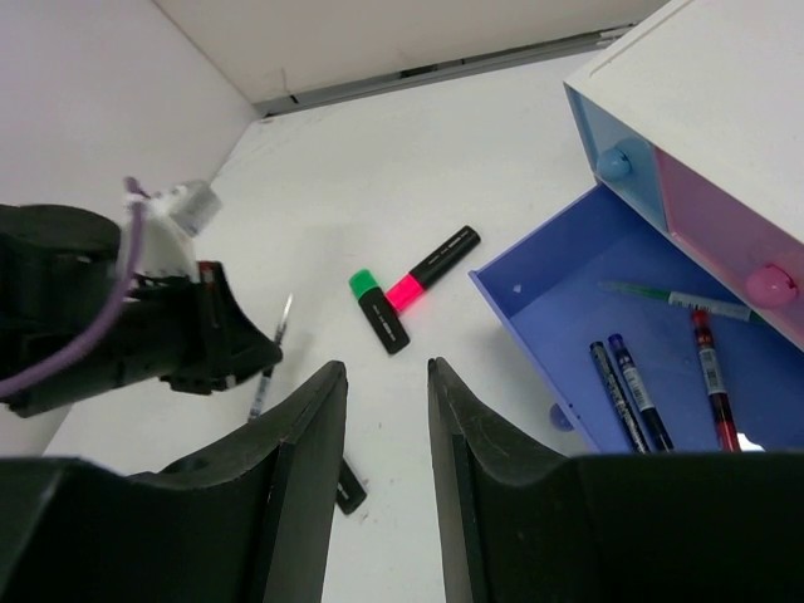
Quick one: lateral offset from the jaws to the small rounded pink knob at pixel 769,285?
16.0 centimetres to the right
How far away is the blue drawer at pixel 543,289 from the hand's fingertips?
27.9 centimetres
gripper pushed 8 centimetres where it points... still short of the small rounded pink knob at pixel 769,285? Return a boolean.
false
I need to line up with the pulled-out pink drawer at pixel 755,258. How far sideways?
16.2 centimetres to the right
